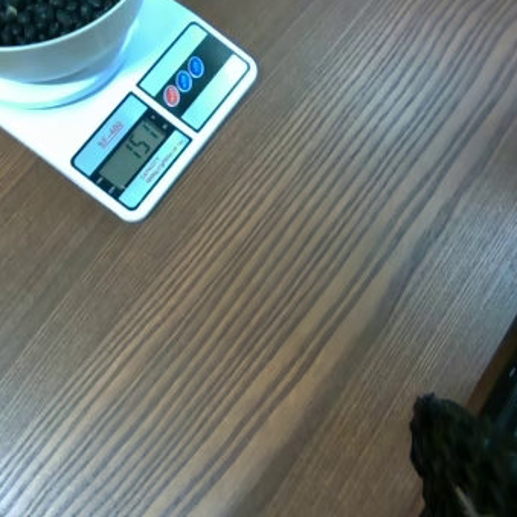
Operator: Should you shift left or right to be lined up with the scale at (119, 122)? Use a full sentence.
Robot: Horizontally, the scale at (119, 122) is offset from the gripper to the left.
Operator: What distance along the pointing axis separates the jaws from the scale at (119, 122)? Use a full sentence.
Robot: In the pointing direction, the distance still to close between the jaws and the scale at (119, 122) is 269 millimetres.
